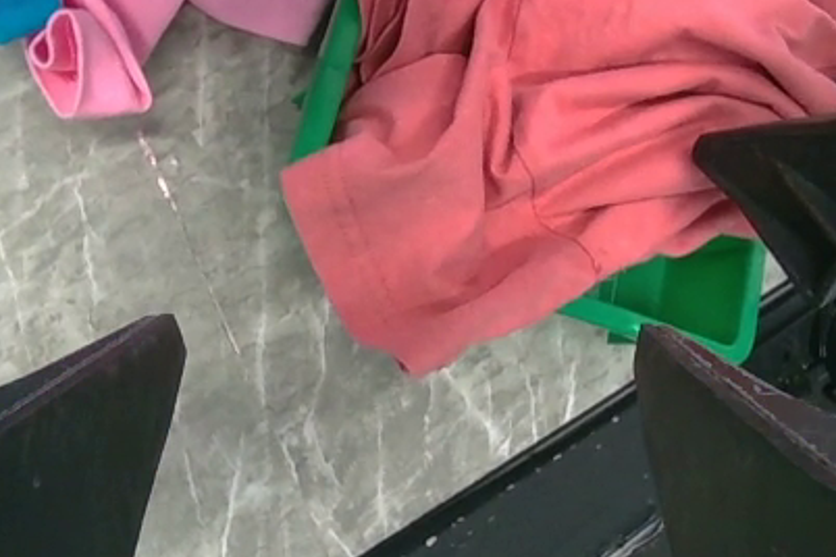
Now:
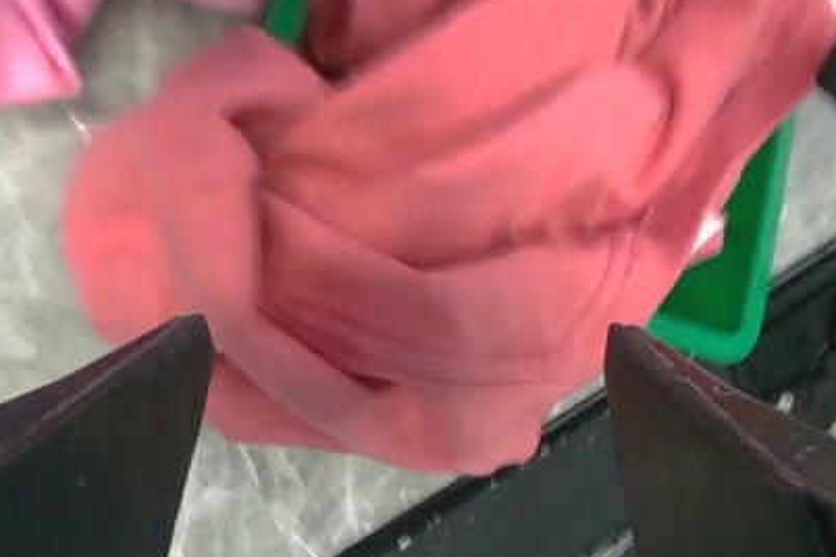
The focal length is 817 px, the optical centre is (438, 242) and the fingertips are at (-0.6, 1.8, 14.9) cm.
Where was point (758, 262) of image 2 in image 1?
[752, 275]
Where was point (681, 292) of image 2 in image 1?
[678, 305]
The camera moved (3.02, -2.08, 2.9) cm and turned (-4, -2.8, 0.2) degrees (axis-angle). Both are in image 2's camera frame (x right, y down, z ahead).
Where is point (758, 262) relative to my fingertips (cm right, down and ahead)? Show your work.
In image 1: (752, 275)
Lens distortion: small
Corrected for the turn = (752, 275) rotated by (4, 2.8, -0.2) degrees = (799, 217)
Disparity in y = 217 - 262 = -45 px
Pixels from centre = 217 - 242 = -25 px
Depth = (focal length · move down - pixels from centre · move ahead) / disparity = (817 · (-2.08) - (-25) · 2.9) / (-45) = (-1699.36 - (-72.5)) / (-45) = -1626.86 / (-45) = 36.2 cm
Right of the camera = (x - centre x) · depth / focal length = (758 - 438) · 36.2 / 817 = 14.2 cm
Down from the camera = (y - centre y) · depth / focal length = (262 - 242) · 36.2 / 817 = 0.9 cm
Offset = (right, down, depth) - fingertips = (14.2, 0.9, 36.2) - (-0.6, 1.8, 14.9) = (14.8, -0.9, 21.3) cm
Between the fingers? no
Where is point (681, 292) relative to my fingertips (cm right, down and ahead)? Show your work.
In image 1: (678, 305)
Lens distortion: small
Corrected for the turn = (678, 305) rotated by (4, 2.8, -0.2) degrees = (721, 247)
Disparity in y = 247 - 292 = -45 px
Pixels from centre = 247 - 242 = 5 px
Depth = (focal length · move down - pixels from centre · move ahead) / disparity = (817 · (-2.08) - 5 · 2.9) / (-45) = (-1699.36 - 14.5) / (-45) = -1713.86 / (-45) = 38.1 cm
Right of the camera = (x - centre x) · depth / focal length = (681 - 438) · 38.1 / 817 = 11.3 cm
Down from the camera = (y - centre y) · depth / focal length = (292 - 242) · 38.1 / 817 = 2.3 cm
Offset = (right, down, depth) - fingertips = (11.3, 2.3, 38.1) - (-0.6, 1.8, 14.9) = (11.9, 0.5, 23.2) cm
Between the fingers? no
